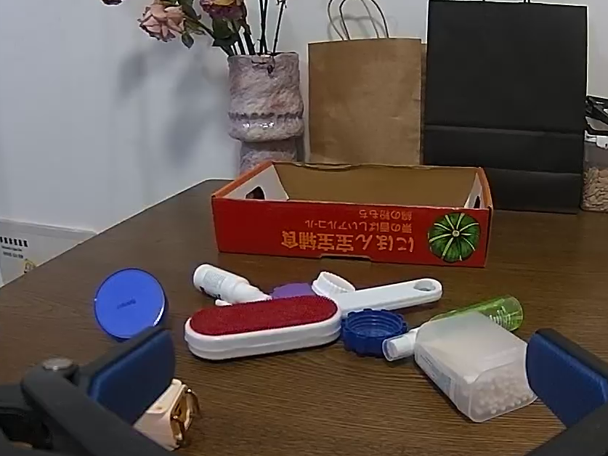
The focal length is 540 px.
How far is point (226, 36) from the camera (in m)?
0.866
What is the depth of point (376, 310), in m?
0.459
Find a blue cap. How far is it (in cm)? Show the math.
Pixel: (371, 331)
Edges: (341, 329), (398, 336)
Size in pixels = √((398 - 341)² + (336 - 329)²) = 57 px
Real size ≈ 4.7 cm
Depth = focal length × real size / size in pixels = 540 × 4.7 / 57 = 44.5 cm
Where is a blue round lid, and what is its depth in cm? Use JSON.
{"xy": [130, 303], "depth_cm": 43.2}
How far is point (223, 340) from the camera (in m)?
0.402
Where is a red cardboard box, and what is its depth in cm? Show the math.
Pixel: (351, 237)
Edges: (211, 210), (491, 218)
Size in pixels = √((491 - 211)² + (218 - 210)²) = 280 px
Real size ≈ 32.5 cm
Depth = focal length × real size / size in pixels = 540 × 32.5 / 280 = 62.7 cm
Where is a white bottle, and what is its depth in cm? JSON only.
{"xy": [224, 284], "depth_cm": 50.3}
